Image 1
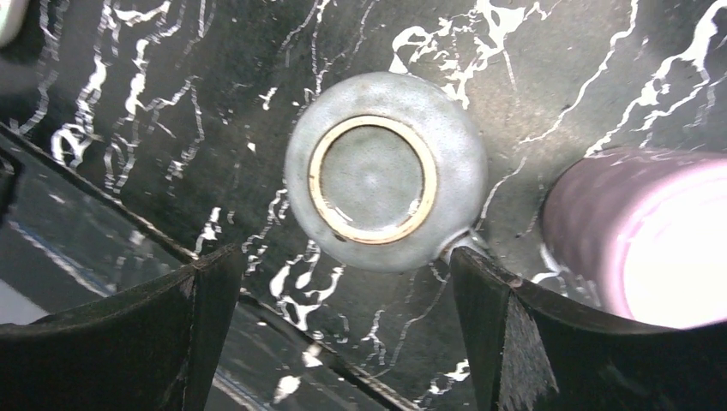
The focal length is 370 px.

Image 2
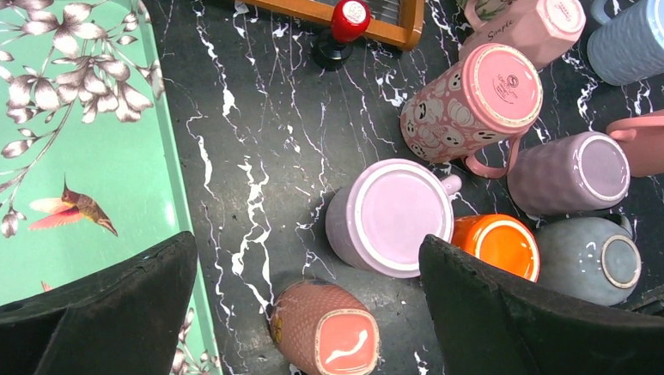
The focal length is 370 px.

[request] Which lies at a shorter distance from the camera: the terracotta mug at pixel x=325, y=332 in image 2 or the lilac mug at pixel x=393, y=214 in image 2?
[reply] The terracotta mug
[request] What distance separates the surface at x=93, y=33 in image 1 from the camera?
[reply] 0.264 m
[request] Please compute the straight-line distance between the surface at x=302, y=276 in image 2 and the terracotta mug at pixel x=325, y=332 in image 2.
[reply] 0.108 m
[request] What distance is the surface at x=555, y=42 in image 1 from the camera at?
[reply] 0.206 m
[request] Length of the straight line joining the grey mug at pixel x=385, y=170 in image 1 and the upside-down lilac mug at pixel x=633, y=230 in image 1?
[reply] 0.095 m
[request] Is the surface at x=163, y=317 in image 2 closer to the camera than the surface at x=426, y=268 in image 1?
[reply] Yes
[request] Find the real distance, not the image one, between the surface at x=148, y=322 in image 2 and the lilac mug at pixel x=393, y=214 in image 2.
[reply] 0.238 m
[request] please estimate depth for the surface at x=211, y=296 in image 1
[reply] 0.118 m
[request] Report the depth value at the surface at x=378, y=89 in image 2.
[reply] 0.430 m
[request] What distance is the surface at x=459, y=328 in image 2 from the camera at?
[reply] 0.111 m
